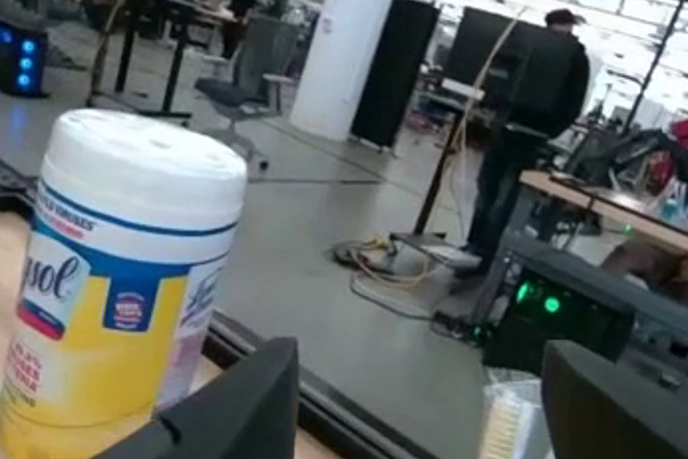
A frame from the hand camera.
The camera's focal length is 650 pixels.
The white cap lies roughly 10 inches from the fingertips.
